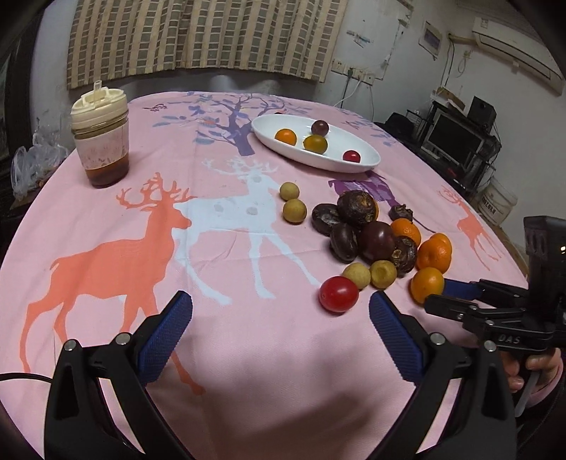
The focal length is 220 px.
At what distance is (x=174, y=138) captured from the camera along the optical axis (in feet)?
1.065

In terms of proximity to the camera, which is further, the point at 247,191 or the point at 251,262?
the point at 247,191

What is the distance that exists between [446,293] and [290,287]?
175 millimetres

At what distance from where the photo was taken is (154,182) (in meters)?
0.230

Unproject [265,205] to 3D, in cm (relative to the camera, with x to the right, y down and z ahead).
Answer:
(-1.7, -3.1, 24.5)

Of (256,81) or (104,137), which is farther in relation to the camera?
(256,81)

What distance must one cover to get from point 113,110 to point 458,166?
4.644 ft

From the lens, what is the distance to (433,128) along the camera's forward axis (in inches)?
48.70

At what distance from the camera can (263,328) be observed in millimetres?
143

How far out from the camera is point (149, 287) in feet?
0.471

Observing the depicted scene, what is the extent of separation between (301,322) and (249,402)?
71 millimetres

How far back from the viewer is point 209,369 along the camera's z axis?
0.113 metres

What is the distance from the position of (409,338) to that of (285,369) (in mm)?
88

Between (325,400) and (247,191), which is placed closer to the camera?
(325,400)

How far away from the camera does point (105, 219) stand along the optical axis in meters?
0.175

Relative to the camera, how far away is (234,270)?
17.4 cm

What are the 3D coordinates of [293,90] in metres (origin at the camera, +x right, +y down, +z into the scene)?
(0.076, -0.821, 1.060)

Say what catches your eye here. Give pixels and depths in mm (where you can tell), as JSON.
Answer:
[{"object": "TV stand", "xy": [429, 121], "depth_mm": 1207}, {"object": "red cherry tomato", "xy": [338, 293], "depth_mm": 152}, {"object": "white oval plate", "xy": [368, 161]}, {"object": "white bucket", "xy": [495, 205]}, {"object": "cream lid", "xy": [99, 101]}, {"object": "smooth orange fruit", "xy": [427, 285], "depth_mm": 170}]
